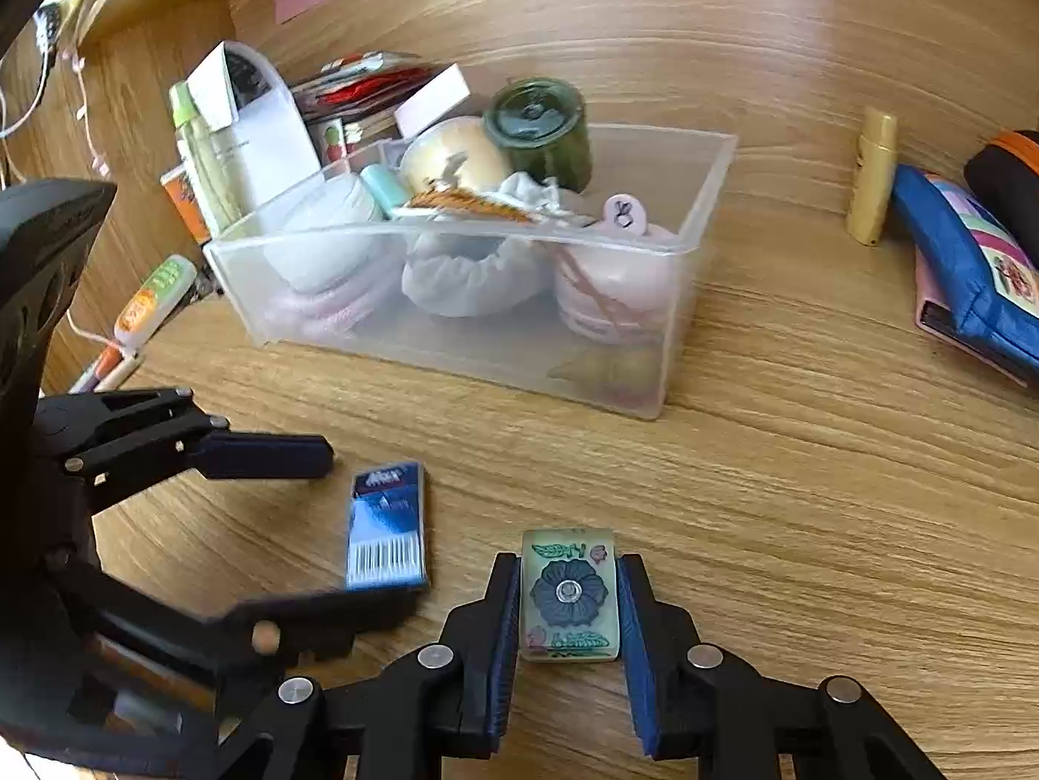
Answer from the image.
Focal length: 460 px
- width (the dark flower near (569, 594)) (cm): 2.0
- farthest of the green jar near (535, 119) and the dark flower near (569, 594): green jar
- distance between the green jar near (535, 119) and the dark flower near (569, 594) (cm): 16.9
